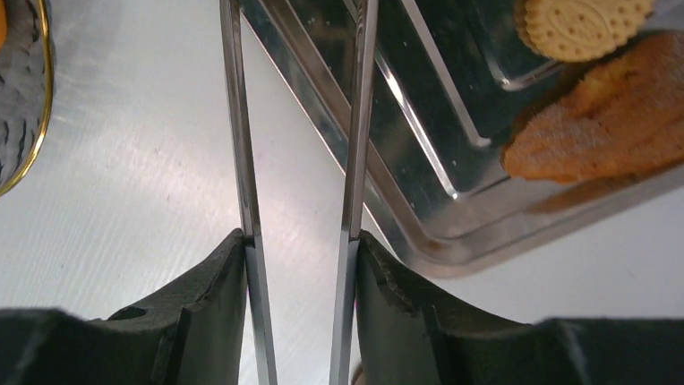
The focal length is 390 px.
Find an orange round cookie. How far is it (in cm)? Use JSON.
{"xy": [587, 12], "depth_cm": 15.8}
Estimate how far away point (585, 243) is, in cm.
22.0
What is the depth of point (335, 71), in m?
0.187
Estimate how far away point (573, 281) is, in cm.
23.3
